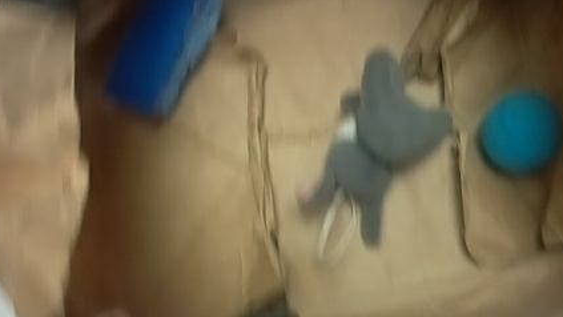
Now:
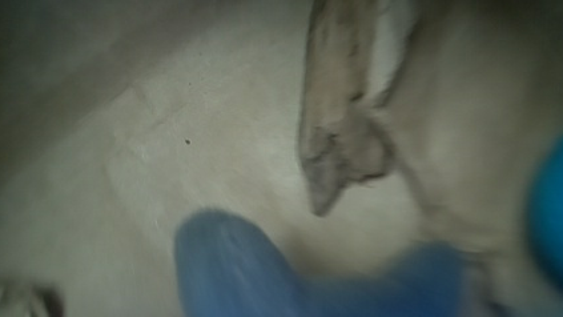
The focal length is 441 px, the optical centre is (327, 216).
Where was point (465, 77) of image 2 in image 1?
[482, 58]
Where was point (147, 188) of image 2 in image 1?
[327, 42]
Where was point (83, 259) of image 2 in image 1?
[285, 60]
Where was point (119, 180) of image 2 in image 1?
[316, 33]
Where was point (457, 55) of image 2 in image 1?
[483, 47]
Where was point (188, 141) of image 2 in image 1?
[354, 31]
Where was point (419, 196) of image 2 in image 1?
[443, 98]
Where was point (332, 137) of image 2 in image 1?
[420, 55]
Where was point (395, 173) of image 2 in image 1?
[437, 85]
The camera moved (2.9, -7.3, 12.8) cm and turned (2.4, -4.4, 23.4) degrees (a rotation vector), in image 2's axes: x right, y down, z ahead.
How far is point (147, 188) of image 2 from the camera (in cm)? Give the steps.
Match in image 1: (327, 42)
Lens distortion: small
Corrected for the turn = (327, 42) rotated by (-2.4, 4.4, -23.4) degrees = (295, 70)
Parallax in x = 295 - 147 = 148 px
Pixels from centre = 295 - 327 = -32 px
Depth = (focal length * move right - pixels from centre * move ahead) / parallax = (441 * 2.9 - (-32) * 12.8) / 148 = (1278.9 - (-409.6)) / 148 = 1688.5 / 148 = 11.4 cm
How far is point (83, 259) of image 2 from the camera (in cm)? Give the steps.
Match in image 1: (285, 60)
Lens distortion: too large to triangulate
Depth: about 11.2 cm
